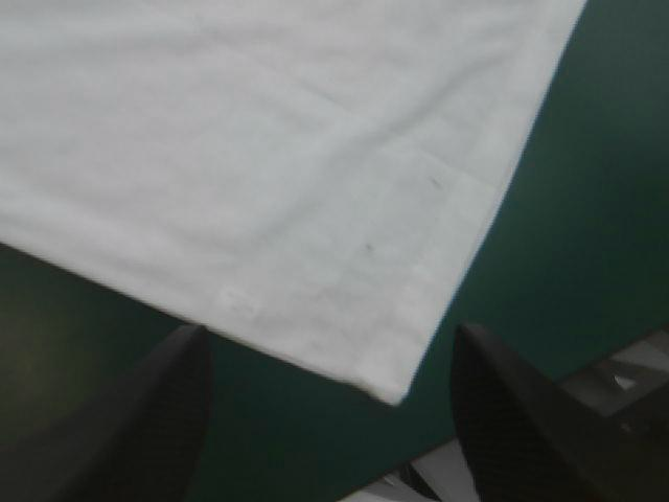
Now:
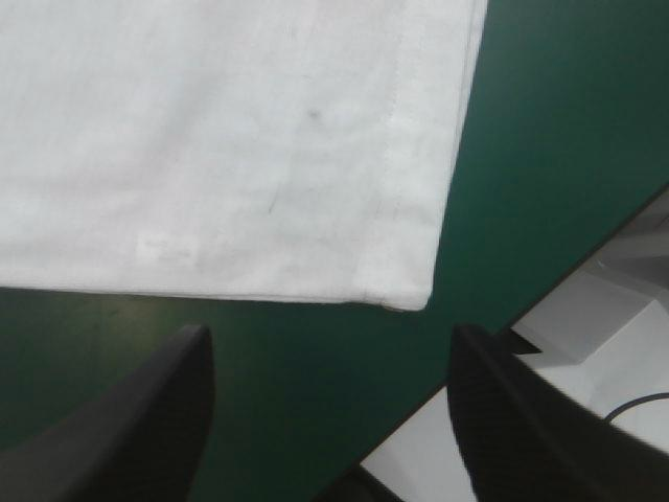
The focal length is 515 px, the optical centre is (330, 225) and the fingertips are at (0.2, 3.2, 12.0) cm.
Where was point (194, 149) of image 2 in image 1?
[284, 242]
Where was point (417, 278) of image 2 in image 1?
[399, 380]
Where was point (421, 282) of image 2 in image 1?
[401, 384]
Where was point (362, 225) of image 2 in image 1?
[374, 330]
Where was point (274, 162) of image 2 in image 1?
[332, 269]
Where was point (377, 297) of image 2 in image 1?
[368, 385]
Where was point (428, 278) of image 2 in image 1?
[406, 382]
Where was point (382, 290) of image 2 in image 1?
[372, 381]
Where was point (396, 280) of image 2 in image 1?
[384, 377]
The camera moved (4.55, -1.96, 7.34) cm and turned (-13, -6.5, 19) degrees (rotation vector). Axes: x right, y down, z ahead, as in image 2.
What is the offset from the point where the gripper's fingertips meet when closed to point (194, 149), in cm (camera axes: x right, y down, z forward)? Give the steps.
Match in image 1: (284, 242)
Lens distortion: small
Corrected for the turn = (284, 242) rotated by (13, 6.5, -19) degrees = (330, 131)
Disparity in x = 330 - 194 = 136 px
Pixels from centre = 330 - 330 = 0 px
Depth = (focal length × move right - pixels from centre × move ahead) / disparity = (515 × 4.55 - 0 × 7.34) / 136 = (2343.25 - 0) / 136 = 2343.25 / 136 = 17.2 cm
Right of the camera = (x - centre x) × depth / focal length = (194 - 330) × 17.2 / 515 = -4.5 cm
Down from the camera = (y - centre y) × depth / focal length = (149 - 225) × 17.2 / 515 = -2.5 cm
Offset = (right, down, depth) - fingertips = (-4.5, -2.5, 17.2) - (0.2, 3.2, 12.0) = (-4.7, -5.7, 5.2) cm
Between the fingers? no
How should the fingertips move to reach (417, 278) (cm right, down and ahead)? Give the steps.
Match in image 1: (399, 380)
Lens distortion: small
Corrected for the turn = (399, 380) rotated by (13, 6.5, -19) degrees = (483, 223)
Disparity in x = 483 - 417 = 66 px
Pixels from centre = 483 - 330 = 153 px
Depth = (focal length × move right - pixels from centre × move ahead) / disparity = (515 × 4.55 - 153 × 7.34) / 66 = (2343.25 - 1123.02) / 66 = 1220.23 / 66 = 18.5 cm
Right of the camera = (x - centre x) × depth / focal length = (417 - 330) × 18.5 / 515 = 3.1 cm
Down from the camera = (y - centre y) × depth / focal length = (278 - 225) × 18.5 / 515 = 1.9 cm
Offset = (right, down, depth) - fingertips = (3.1, 1.9, 18.5) - (0.2, 3.2, 12.0) = (2.9, -1.3, 6.5) cm
Between the fingers? no
